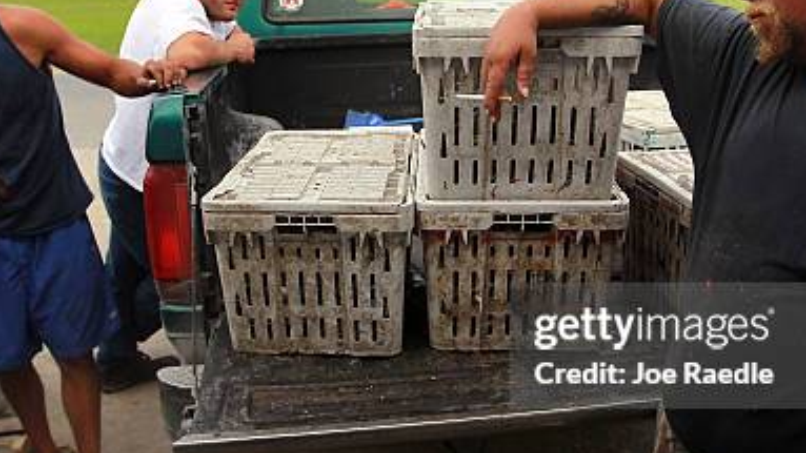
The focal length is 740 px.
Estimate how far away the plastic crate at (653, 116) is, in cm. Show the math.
Endpoints: (621, 141), (685, 141)
Actual size: about 23.4 cm
Size in the image = 685 - 621 = 64 px
Depth = focal length * actual size / size in the image = 740 * 23.4 / 64 = 270.6 cm
